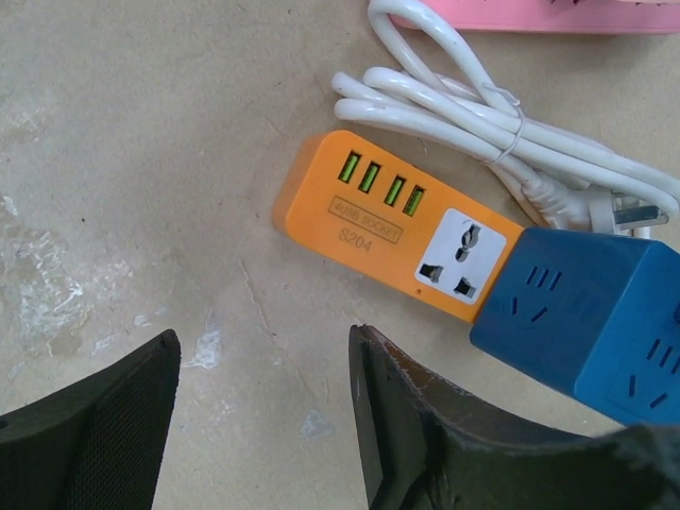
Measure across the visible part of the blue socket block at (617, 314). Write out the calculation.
Real size ≈ 5.7 cm
Edges: (576, 398), (654, 241)
Size in the image = √((654 - 576)² + (398 - 241)²) = 175 px
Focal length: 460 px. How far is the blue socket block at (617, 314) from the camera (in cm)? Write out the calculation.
Distance from the camera = focal length × real size / size in the image = 460 × 5.7 / 175 = 15.0 cm
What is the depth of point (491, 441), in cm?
6.3
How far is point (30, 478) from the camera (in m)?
0.062
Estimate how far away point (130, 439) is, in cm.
10.0
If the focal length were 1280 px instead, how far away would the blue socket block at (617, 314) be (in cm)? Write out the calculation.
Distance from the camera = focal length × real size / size in the image = 1280 × 5.7 / 175 = 41.7 cm
